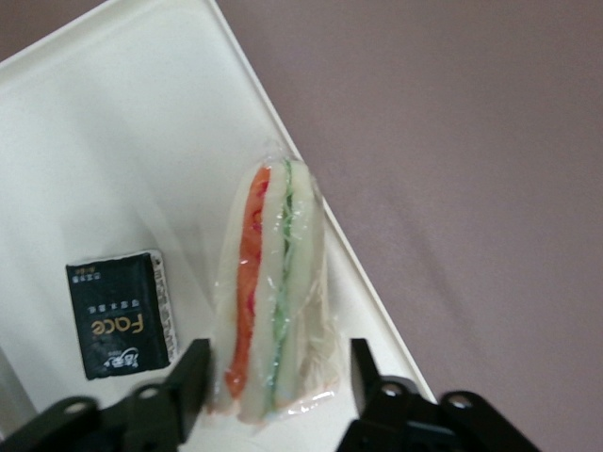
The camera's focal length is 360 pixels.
What depth would a depth sensor at the camera report for the black packet at (x=118, y=315)? (Unit: cm) A rough figure will do. Answer: 22 cm.
How far is the sandwich at (x=274, y=293) away from the cream tray at (x=123, y=160)? (Unit: cm) A rough figure will do. Answer: 15 cm.
Please give distance of the black packet at (x=118, y=315) from the spot at (x=499, y=171). (Unit: cm) A rough figure will do. Answer: 27 cm.
Could you work out the distance between the spot at (x=320, y=392) and the spot at (x=216, y=185)? (Unit: cm) A rough figure will do. Answer: 15 cm.
Give the depth of the sandwich at (x=274, y=293) relative to the camera. (Unit: cm) A rough figure will do. Answer: 17 cm.
How distant is the spot at (x=417, y=116) from the spot at (x=401, y=219)? (Unit: cm) A rough figure will do. Answer: 7 cm.
What's the distance from my viewpoint to the spot at (x=165, y=313)? (Unit: cm) A rough figure will do. Answer: 24 cm.
